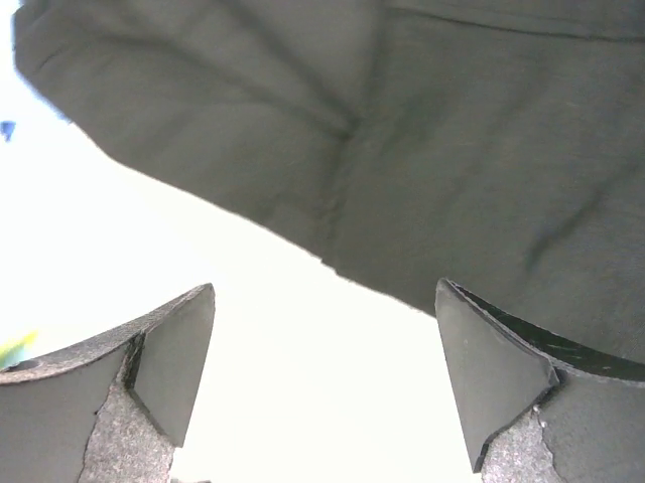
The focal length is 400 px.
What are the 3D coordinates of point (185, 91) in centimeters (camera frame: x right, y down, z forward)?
(-8.1, -8.6, 22.3)

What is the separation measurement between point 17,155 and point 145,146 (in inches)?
4.51

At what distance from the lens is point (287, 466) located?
8.86 inches

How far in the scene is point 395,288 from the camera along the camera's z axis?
0.193 meters

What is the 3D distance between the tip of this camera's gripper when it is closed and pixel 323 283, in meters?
0.061

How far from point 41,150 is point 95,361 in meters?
0.275

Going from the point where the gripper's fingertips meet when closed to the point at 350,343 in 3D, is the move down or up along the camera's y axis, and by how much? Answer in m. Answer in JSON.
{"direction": "down", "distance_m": 0.034}

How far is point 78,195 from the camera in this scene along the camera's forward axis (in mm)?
271

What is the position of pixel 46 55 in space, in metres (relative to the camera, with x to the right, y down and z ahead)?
(-0.180, -0.120, 0.250)

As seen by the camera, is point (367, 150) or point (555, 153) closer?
point (555, 153)

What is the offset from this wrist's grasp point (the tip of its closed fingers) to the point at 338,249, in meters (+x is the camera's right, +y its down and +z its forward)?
(0.007, -0.015, 0.055)

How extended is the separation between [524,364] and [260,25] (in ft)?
0.643

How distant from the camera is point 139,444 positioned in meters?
0.091

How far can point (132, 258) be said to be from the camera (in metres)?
0.257

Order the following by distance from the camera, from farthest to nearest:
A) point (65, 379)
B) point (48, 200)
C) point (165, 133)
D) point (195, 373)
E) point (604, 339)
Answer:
point (48, 200)
point (165, 133)
point (604, 339)
point (195, 373)
point (65, 379)

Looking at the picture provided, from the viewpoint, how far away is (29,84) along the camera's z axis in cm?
25.6

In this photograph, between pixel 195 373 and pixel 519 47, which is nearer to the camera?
pixel 195 373

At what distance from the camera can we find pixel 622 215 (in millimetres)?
149

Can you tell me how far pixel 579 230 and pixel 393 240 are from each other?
78 millimetres

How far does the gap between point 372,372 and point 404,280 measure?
5.3 cm

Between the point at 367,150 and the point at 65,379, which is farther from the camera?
the point at 367,150

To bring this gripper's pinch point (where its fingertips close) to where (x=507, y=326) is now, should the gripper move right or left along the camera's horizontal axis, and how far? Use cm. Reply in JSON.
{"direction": "right", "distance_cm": 4.7}

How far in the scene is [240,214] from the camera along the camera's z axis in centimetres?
22.2

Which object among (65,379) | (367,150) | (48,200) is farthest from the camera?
(48,200)

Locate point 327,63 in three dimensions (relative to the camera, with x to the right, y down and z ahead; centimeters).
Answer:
(-0.1, -8.8, 19.4)

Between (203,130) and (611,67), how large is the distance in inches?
7.66

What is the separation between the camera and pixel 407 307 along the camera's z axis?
195 millimetres
